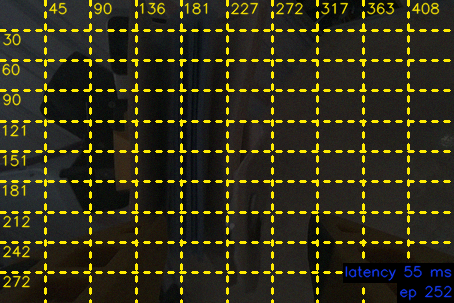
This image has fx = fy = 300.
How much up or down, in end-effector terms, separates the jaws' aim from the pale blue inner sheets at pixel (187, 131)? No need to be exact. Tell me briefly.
3 cm up in the wrist view.

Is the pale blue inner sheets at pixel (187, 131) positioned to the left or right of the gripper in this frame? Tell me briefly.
Easy: left.

